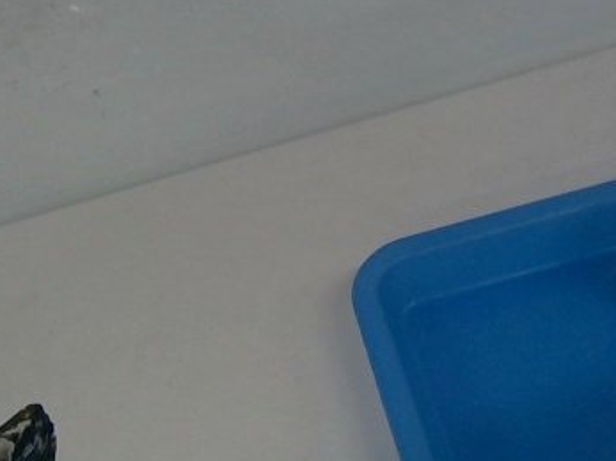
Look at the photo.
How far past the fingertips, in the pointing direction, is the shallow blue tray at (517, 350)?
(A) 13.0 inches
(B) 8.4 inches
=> B
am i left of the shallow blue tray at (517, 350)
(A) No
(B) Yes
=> B
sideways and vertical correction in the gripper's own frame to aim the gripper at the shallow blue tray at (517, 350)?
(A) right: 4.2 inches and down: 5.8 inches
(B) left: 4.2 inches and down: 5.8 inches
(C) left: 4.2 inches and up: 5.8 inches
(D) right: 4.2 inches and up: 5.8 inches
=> A
